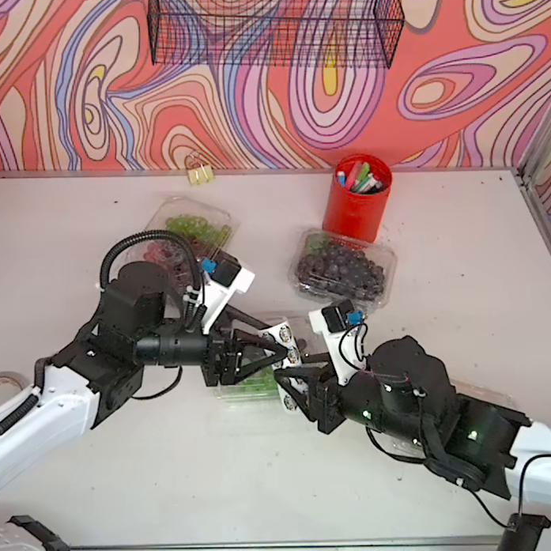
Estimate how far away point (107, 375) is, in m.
0.607
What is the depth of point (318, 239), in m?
1.052
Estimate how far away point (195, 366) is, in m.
0.692
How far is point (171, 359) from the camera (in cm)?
67.3
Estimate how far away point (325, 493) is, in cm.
83.2
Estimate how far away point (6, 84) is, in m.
1.096
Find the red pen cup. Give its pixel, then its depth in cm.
(359, 185), 106.9 cm
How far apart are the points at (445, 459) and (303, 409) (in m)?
0.180
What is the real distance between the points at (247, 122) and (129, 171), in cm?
28.5
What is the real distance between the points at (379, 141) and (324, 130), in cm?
12.4
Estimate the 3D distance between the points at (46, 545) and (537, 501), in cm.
51.1
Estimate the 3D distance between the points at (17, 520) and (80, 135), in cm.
75.2
